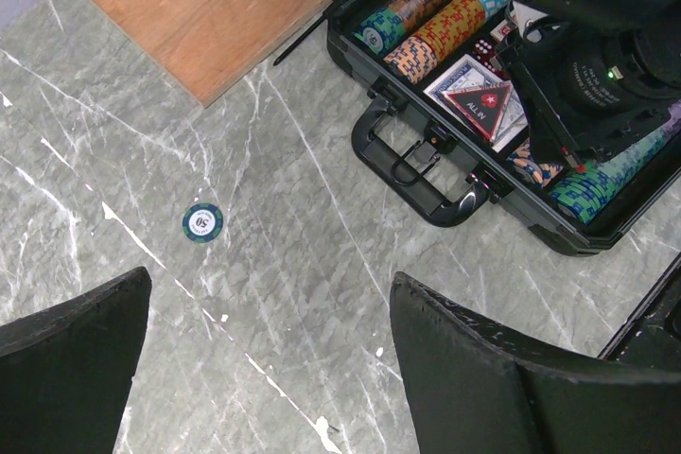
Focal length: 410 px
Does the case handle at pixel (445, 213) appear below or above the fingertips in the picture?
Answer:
above
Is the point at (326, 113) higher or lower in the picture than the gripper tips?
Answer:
higher
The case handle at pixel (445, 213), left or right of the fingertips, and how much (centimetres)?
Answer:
15 right
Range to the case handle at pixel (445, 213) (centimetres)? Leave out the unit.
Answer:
37
